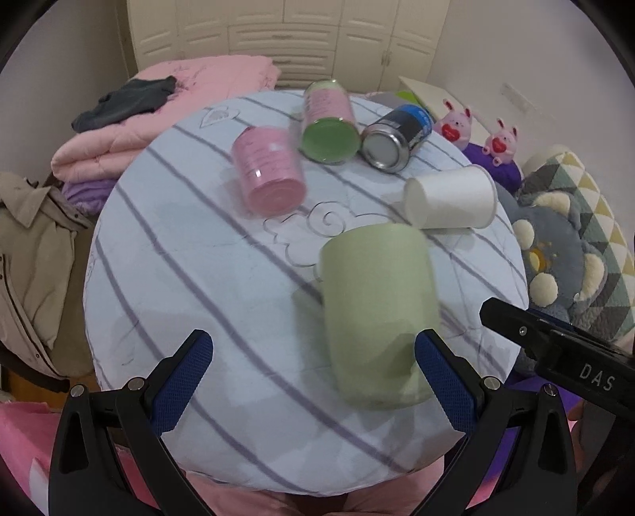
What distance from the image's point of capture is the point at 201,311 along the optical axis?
0.17 meters

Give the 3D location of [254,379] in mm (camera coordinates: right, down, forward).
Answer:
(-40, 83, 154)

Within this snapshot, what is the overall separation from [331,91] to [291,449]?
0.37m

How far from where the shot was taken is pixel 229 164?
0.849 ft

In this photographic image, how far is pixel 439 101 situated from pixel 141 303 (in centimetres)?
164.0

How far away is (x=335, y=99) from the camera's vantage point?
0.25 meters

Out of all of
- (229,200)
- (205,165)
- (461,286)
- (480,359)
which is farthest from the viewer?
(205,165)

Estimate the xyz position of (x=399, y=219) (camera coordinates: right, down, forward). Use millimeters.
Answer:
(89, -43, 239)

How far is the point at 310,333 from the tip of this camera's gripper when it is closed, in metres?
0.05

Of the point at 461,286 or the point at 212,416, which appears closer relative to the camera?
the point at 212,416

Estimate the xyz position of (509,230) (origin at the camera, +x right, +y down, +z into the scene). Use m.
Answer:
(0.275, -0.043, 0.258)

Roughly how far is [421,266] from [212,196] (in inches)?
8.13

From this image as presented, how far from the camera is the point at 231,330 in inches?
6.65

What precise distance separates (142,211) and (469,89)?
1.79 m

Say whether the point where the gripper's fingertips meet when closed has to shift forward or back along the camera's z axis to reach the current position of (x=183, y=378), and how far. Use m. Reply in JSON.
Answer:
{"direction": "back", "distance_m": 0.052}

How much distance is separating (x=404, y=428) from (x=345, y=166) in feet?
0.90

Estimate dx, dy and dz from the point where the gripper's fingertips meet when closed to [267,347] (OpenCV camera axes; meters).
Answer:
(-0.032, 0.027, 0.036)

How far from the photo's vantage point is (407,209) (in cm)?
23.9

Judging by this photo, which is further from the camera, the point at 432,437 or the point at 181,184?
the point at 181,184

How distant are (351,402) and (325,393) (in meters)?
0.03

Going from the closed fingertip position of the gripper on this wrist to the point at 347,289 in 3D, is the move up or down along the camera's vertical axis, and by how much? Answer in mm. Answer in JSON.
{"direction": "up", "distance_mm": 19}

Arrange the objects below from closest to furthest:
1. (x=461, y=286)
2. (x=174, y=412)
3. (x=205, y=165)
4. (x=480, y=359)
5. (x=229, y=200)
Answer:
(x=174, y=412) → (x=480, y=359) → (x=461, y=286) → (x=229, y=200) → (x=205, y=165)

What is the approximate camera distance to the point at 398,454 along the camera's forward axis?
131 millimetres

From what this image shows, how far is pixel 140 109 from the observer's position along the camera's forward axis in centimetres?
58.5

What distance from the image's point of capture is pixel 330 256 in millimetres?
149

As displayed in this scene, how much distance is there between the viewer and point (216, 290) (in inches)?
7.20
